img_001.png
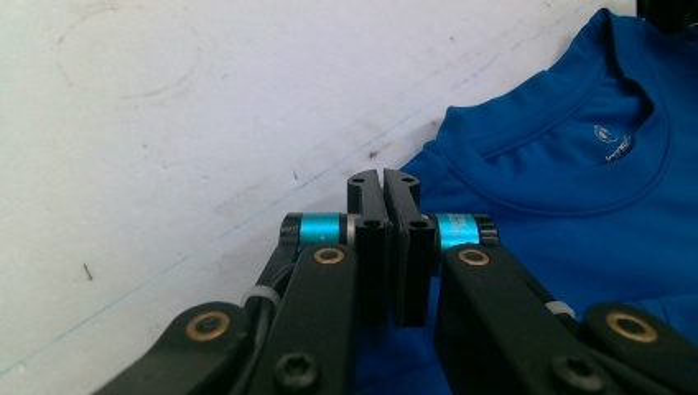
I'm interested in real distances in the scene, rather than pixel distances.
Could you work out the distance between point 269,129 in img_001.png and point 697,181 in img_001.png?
7.1 in.
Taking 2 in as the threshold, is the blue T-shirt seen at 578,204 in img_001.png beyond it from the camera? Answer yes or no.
Yes.
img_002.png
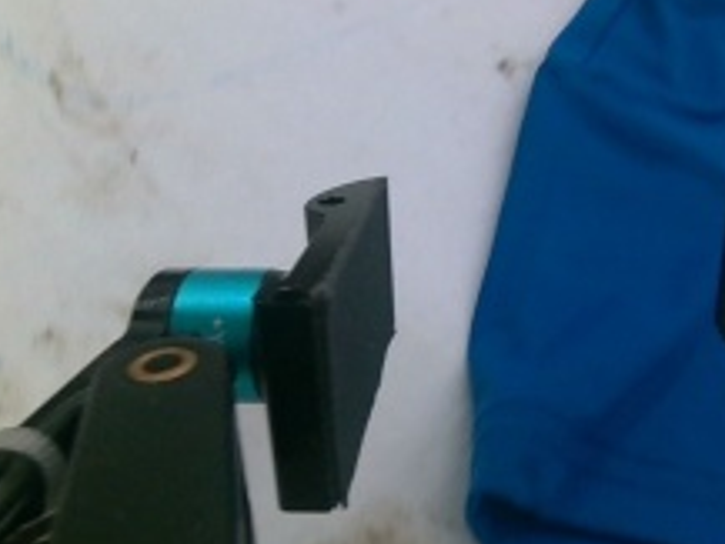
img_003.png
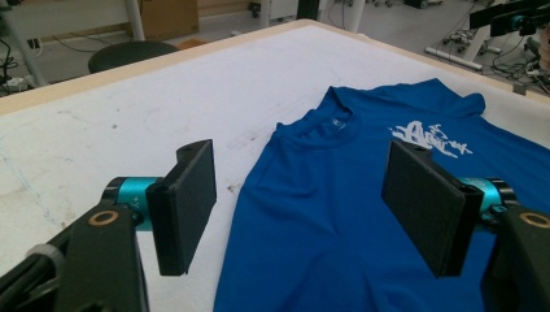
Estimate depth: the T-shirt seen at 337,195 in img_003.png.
10.2 in.
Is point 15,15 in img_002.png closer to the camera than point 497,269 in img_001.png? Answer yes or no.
No.
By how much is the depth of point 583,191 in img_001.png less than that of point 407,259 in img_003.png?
3.2 in.
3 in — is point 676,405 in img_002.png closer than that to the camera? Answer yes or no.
No.
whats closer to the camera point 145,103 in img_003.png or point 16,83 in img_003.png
Point 145,103 in img_003.png.
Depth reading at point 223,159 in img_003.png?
11.1 in.
